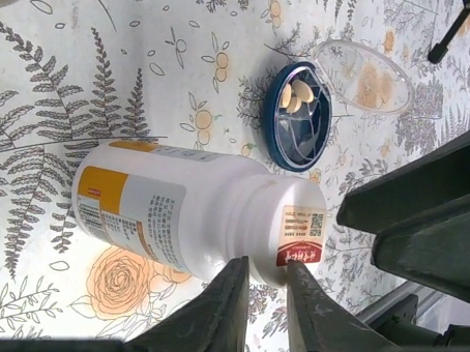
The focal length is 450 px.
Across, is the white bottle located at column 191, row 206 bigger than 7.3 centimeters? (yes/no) no
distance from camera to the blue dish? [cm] 31.2 centimeters
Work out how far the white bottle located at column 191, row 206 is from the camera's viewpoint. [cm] 15.7 centimeters
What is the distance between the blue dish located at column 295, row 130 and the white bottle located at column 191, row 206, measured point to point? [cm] 17.0 centimeters
